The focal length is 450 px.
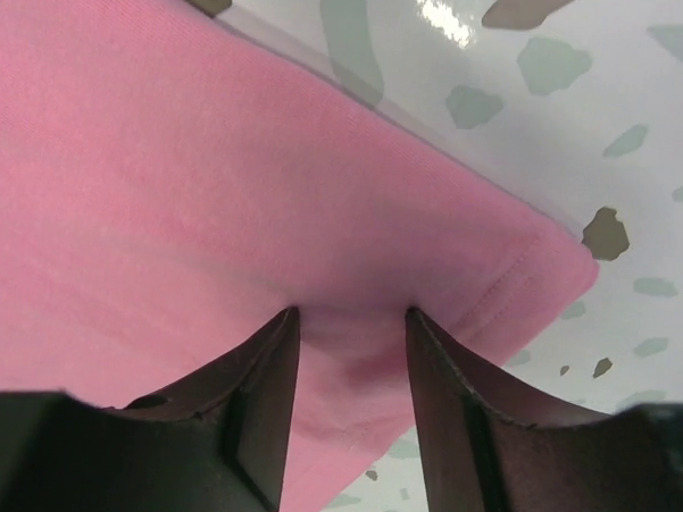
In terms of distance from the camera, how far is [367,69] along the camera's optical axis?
4.36 inches

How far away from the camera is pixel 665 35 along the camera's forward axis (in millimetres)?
105

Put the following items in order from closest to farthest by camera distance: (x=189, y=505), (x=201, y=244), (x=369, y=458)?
(x=189, y=505) < (x=201, y=244) < (x=369, y=458)

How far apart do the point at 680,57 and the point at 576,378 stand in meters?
0.114

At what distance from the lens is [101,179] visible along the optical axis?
0.420 ft

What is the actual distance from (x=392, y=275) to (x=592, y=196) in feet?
0.207

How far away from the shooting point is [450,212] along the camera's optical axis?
12.9 centimetres

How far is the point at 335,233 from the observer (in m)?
0.134

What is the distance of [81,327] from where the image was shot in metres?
0.157

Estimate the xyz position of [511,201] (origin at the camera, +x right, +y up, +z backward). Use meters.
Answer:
(0.049, 0.016, -0.127)

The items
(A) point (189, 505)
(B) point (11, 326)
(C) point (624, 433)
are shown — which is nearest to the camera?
(C) point (624, 433)

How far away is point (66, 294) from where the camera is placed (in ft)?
0.491

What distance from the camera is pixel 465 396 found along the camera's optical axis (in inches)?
2.96

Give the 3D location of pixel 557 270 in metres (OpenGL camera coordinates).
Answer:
(0.068, -0.005, -0.138)

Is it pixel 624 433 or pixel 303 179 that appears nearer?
pixel 624 433

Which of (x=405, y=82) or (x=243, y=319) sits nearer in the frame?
(x=405, y=82)

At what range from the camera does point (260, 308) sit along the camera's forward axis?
0.150 metres

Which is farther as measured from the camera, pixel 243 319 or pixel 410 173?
pixel 243 319

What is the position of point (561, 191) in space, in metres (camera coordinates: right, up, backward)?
(0.064, 0.019, -0.127)

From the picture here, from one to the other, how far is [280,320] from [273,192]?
0.121 feet

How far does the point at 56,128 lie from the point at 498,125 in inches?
4.61

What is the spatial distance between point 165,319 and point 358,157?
0.287 ft

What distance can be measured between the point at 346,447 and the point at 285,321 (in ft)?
0.291
